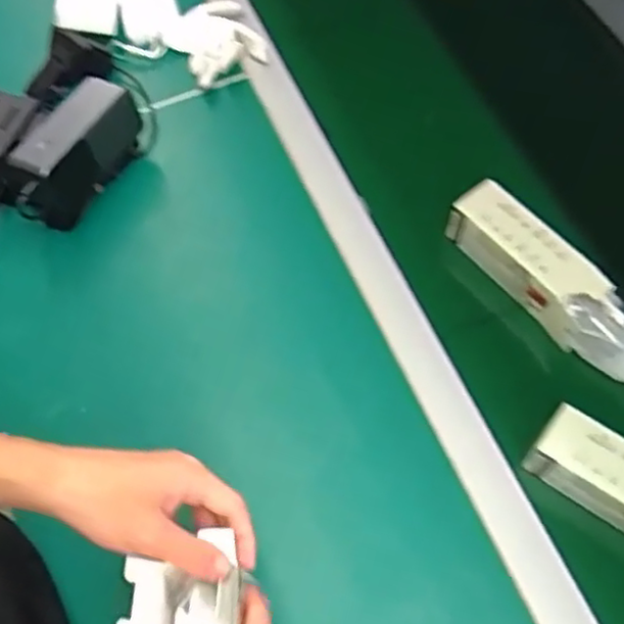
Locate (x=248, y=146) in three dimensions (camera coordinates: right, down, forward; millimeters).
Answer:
(-68, -175, 733)

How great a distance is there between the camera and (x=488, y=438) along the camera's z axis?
554mm

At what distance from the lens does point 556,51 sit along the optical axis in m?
0.800

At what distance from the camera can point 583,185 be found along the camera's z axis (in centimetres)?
77.8

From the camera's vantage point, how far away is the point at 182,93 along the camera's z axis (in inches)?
30.06

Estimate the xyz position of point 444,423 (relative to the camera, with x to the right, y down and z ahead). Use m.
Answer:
(0.111, 0.094, 0.570)

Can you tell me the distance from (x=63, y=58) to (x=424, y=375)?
0.511 m

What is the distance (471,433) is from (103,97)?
460mm

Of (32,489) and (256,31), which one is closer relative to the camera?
(32,489)

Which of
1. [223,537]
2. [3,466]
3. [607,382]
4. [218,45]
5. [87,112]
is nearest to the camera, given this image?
[3,466]

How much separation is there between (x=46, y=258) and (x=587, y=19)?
0.625 metres

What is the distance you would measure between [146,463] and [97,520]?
43 millimetres

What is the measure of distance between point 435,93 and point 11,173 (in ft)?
1.589

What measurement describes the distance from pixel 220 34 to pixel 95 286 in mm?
320

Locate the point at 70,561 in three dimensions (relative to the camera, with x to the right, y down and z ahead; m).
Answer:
(-0.194, 0.201, 0.542)

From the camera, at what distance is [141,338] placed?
64.6cm

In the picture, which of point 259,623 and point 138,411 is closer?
point 259,623

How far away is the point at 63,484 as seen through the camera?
0.373 m

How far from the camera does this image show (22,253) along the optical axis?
2.210 feet

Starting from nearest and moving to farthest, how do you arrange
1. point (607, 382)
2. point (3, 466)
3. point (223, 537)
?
point (3, 466)
point (223, 537)
point (607, 382)

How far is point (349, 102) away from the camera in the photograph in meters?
0.912

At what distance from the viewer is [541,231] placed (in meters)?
0.604
